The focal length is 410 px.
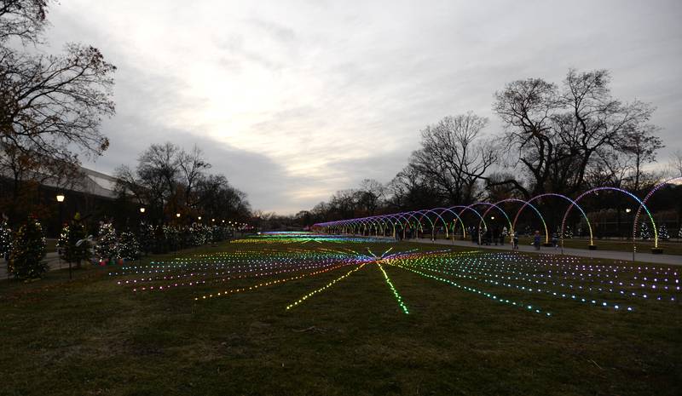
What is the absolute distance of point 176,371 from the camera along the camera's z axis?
498 centimetres

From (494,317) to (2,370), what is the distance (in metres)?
7.52

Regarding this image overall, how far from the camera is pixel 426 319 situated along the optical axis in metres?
7.45

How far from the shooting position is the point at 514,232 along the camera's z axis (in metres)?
28.6

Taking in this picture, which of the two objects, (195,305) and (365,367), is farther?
(195,305)

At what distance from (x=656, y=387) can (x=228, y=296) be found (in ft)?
27.8

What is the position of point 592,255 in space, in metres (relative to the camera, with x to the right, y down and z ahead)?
(14.10, 3.20, 22.75)

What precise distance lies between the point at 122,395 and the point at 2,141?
14.7m

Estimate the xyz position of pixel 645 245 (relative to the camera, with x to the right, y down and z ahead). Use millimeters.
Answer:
(22053, 3455, 29406)

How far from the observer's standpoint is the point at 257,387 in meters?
4.48

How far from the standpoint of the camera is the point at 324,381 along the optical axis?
459 centimetres

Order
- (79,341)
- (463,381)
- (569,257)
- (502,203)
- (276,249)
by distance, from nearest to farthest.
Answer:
(463,381), (79,341), (569,257), (276,249), (502,203)

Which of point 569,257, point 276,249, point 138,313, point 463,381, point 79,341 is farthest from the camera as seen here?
point 276,249

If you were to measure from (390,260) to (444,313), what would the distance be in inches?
508

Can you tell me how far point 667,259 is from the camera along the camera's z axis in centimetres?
1895

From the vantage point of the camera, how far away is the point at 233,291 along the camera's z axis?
10.9m

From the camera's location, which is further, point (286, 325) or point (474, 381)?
point (286, 325)

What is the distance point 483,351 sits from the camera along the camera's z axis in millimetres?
5648

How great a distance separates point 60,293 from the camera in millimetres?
11531

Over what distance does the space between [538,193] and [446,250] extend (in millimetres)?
17143

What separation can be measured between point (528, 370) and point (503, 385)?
638mm

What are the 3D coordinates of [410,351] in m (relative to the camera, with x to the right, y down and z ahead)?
(0.97, 2.14, 5.66)

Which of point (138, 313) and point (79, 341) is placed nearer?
point (79, 341)
